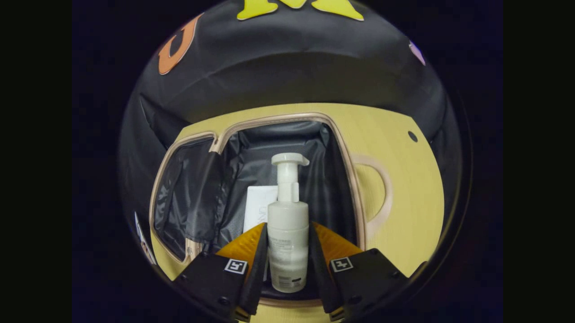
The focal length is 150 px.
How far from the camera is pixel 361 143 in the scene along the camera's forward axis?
1.073 feet

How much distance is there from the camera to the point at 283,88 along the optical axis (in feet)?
1.43

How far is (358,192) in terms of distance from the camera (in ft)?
0.62

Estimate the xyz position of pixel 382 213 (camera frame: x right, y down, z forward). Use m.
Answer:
(0.193, 0.085, 0.234)

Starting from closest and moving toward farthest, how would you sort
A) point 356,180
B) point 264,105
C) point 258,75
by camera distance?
1. point 356,180
2. point 258,75
3. point 264,105

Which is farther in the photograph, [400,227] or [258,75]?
[258,75]

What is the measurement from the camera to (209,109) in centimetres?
50.0

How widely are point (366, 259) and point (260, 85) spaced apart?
0.57 metres

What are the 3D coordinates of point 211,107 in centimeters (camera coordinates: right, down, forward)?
(-30.0, -31.3, 49.3)

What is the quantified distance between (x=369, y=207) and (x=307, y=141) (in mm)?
207

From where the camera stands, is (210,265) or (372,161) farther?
(372,161)

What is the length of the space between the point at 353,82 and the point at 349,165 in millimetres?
405

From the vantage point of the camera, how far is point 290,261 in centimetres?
10.4

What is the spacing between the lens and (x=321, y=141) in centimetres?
30.8

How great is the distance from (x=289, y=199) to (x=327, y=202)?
0.14 metres

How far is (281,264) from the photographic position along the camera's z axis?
0.344 feet

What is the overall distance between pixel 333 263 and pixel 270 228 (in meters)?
0.06

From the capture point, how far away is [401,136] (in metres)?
0.33

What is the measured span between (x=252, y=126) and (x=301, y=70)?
0.979 ft

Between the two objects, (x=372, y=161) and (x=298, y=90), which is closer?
(x=372, y=161)

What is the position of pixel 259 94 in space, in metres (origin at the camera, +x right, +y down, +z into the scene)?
(-0.090, -0.333, 0.462)

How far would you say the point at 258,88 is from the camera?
43.8 cm

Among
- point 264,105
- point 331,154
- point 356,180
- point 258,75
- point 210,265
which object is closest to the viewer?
point 210,265
